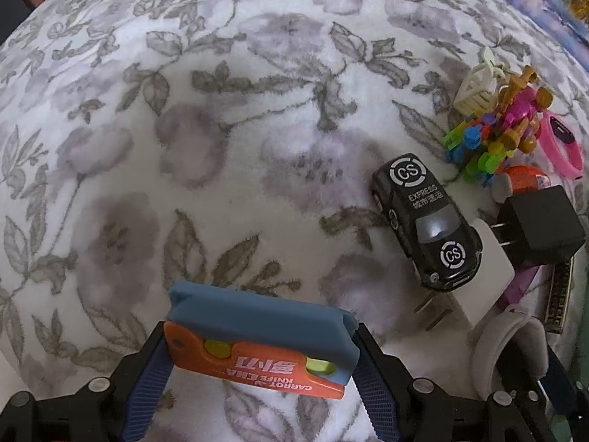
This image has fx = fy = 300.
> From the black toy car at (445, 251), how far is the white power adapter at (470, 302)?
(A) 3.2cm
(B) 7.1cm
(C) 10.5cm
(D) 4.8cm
(A)
